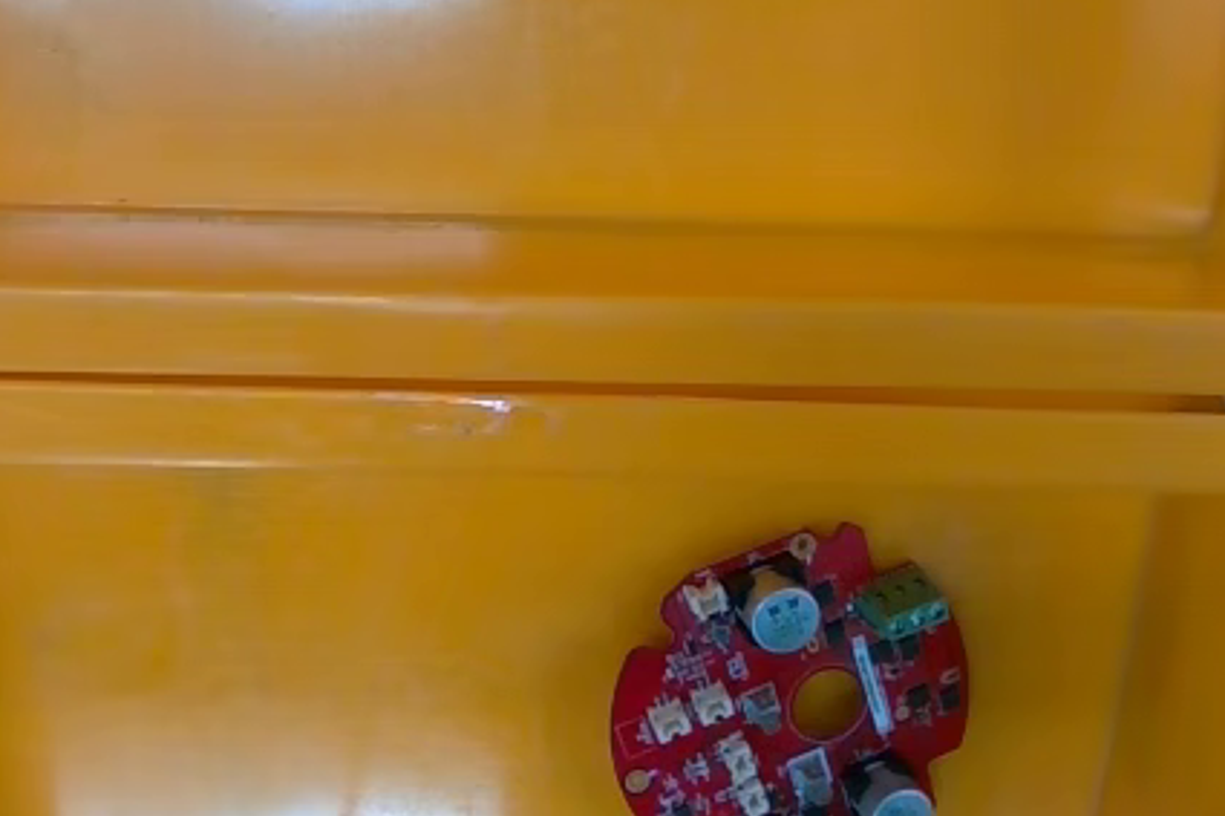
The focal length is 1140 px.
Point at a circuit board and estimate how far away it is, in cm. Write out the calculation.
Location: (710, 742)
Edge pixels: (621, 789), (960, 637)
Size in pixels = √((960 − 621)² + (789 − 637)²) = 372 px
True size ≈ 9.1 cm
Depth = focal length × true size / size in pixels = 1140 × 9.1 / 372 = 27.9 cm
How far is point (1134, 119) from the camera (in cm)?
24.6
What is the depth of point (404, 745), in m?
0.283
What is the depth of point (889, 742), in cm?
28.3
